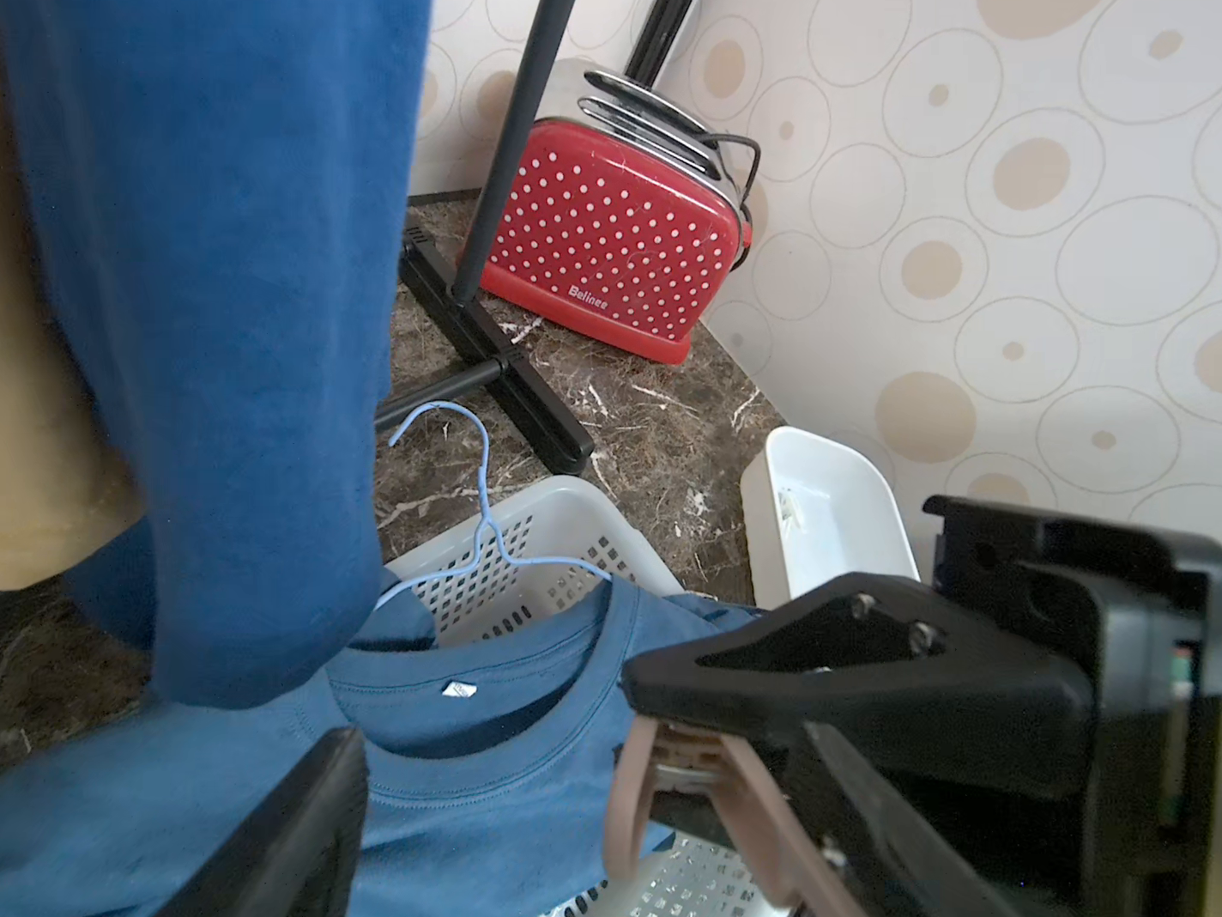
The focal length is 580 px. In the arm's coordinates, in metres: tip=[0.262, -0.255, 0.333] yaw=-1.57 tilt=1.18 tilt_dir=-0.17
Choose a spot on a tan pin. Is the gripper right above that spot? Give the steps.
Tan pin: pixel (638, 798)
Going straight down, the gripper lands at: (378, 868)
Error right in the picture ≈ 0.019 m
Error up in the picture ≈ -0.002 m
Picture right, in the arm's axes = (cos(yaw), sin(yaw)) = (cos(-1.57), sin(-1.57)) = (0.001, -1.000)
Picture up, in the arm's axes = (-sin(yaw), cos(yaw)) = (1.000, 0.001)
Move = error right * picture right + error up * picture up = 0.019 * (0.001, -1.000) + (-0.002) * (1.000, 0.001) = (-0.002, -0.019) m
New position = tip + move = (0.262, -0.255) + (-0.002, -0.019) = (0.260, -0.274) m
Length of the move = sqrt((-0.002)^2 + (-0.019)^2) = 0.019 m
Lined up (within 0.02 m)? 0.019 < 0.02, so yes
